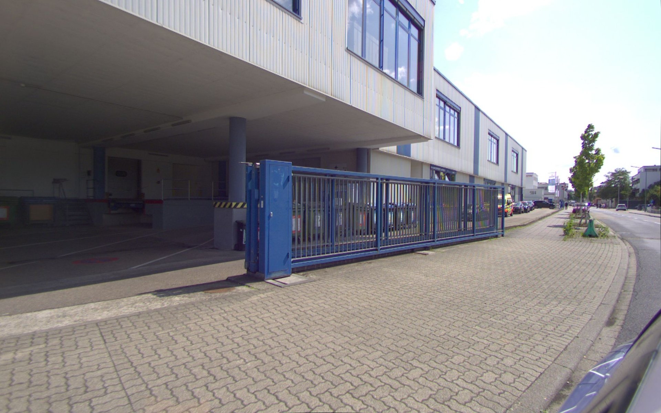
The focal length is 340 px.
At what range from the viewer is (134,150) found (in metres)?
21.7

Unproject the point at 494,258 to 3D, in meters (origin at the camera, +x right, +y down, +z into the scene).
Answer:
(4.35, 1.38, 8.83)

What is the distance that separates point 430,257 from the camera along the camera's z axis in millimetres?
8718

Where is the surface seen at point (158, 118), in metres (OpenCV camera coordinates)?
(-6.31, -3.04, 12.83)

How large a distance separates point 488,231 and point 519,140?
157 feet

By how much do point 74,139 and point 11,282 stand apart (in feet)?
46.8

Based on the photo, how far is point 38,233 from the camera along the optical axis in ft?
47.7

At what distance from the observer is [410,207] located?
10.00 metres

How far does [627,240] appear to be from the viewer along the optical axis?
14.7 metres

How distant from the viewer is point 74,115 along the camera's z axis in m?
12.4

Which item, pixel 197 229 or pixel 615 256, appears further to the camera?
pixel 197 229

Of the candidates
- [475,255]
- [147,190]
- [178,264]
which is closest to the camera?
[178,264]

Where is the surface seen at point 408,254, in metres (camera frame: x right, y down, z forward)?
(2.22, 1.33, 9.20)

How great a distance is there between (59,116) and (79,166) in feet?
26.6

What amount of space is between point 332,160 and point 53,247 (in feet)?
42.4

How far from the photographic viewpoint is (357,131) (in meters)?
15.0

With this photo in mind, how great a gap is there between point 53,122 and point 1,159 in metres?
6.28

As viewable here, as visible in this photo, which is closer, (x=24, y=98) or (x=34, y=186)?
(x=24, y=98)

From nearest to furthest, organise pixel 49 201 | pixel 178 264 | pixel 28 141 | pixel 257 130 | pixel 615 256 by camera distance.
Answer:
pixel 178 264, pixel 615 256, pixel 257 130, pixel 49 201, pixel 28 141

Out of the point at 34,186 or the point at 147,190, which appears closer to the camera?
the point at 34,186

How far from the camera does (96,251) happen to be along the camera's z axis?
10712 mm

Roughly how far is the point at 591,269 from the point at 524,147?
57954mm

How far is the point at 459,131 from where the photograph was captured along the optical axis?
2937 centimetres
